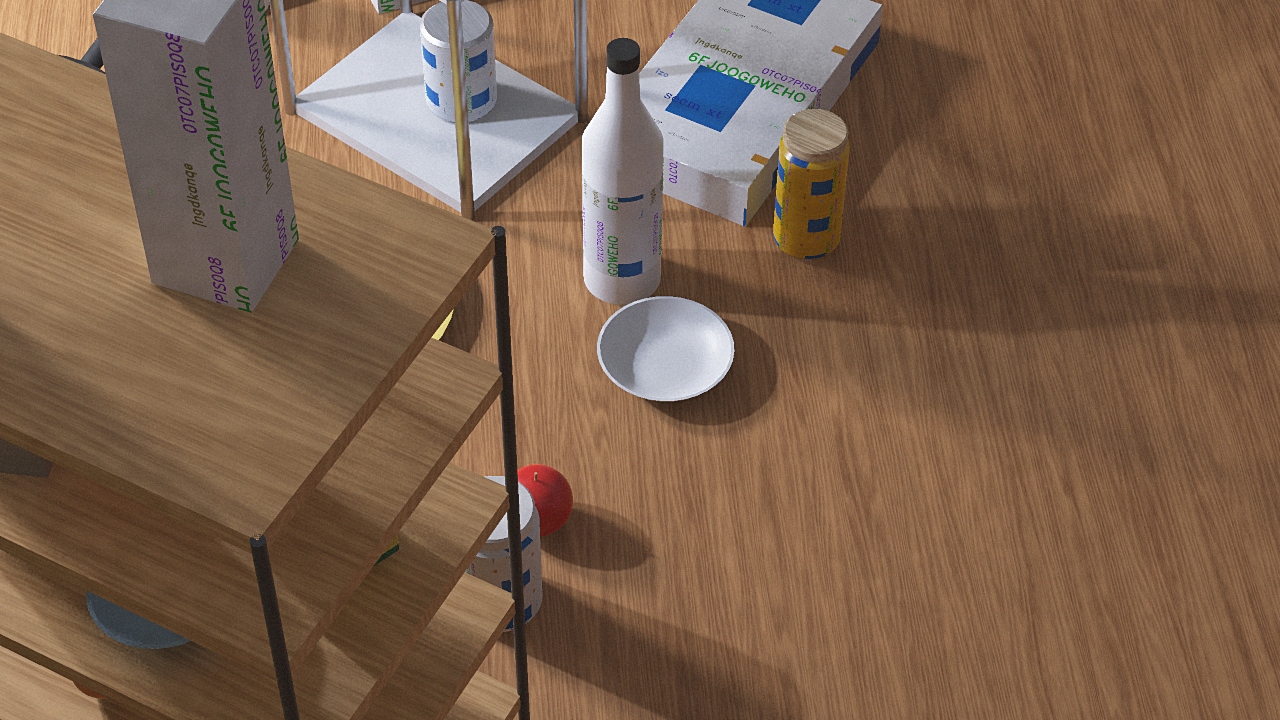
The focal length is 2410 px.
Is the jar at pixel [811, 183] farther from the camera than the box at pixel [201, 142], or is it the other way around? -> jar
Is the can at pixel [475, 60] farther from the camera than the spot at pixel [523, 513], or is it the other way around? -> can at pixel [475, 60]
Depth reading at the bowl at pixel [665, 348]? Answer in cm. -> 231
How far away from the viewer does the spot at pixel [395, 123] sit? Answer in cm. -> 249
